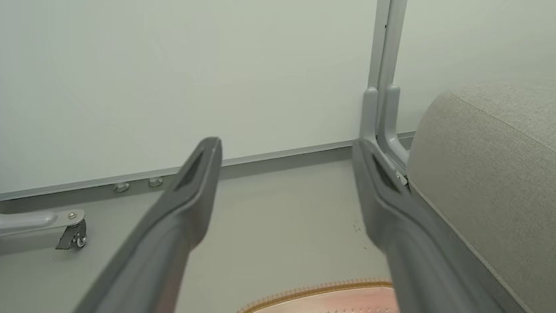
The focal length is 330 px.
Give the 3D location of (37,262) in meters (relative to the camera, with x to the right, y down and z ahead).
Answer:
(-0.514, 0.228, 0.700)

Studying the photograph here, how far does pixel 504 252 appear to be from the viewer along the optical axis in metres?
0.499

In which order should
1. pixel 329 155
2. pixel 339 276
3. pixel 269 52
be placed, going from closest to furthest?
1. pixel 339 276
2. pixel 269 52
3. pixel 329 155

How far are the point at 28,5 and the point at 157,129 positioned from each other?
1.138 feet

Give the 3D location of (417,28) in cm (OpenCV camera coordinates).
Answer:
(35.2, -32.1, 79.8)

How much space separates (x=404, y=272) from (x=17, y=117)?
845mm

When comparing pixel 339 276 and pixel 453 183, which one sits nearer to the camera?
pixel 453 183

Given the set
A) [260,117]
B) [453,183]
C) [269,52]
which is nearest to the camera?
[453,183]

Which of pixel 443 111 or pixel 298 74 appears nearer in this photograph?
pixel 443 111

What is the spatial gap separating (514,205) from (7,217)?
3.033ft

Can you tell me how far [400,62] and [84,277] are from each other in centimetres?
88.0

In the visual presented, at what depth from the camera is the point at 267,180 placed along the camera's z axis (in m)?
0.916

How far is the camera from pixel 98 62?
65.9 cm

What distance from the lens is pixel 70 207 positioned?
0.840 metres

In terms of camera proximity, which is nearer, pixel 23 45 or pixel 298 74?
pixel 23 45

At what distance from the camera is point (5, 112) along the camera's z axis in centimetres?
66.3

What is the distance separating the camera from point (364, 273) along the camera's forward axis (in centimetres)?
66.7

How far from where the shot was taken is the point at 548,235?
426 mm

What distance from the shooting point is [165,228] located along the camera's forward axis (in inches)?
2.90

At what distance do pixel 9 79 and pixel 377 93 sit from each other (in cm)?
83.8

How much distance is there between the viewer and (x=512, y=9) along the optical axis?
0.831 m

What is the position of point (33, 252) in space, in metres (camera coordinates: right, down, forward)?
(-0.538, 0.212, 0.723)

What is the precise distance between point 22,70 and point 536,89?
95.8 cm
